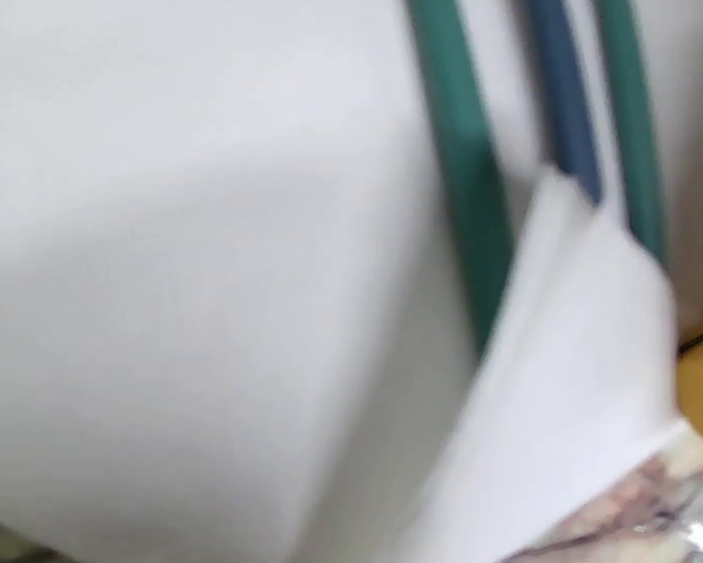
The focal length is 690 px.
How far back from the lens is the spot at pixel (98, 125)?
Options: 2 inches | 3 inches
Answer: 3 inches
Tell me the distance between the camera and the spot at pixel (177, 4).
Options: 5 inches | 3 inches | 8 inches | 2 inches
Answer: 3 inches
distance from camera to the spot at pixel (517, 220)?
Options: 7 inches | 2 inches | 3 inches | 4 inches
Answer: 4 inches
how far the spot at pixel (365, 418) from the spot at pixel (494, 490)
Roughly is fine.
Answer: 1 inch.
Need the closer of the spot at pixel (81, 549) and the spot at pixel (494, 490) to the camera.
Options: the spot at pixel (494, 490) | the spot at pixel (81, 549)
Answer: the spot at pixel (81, 549)
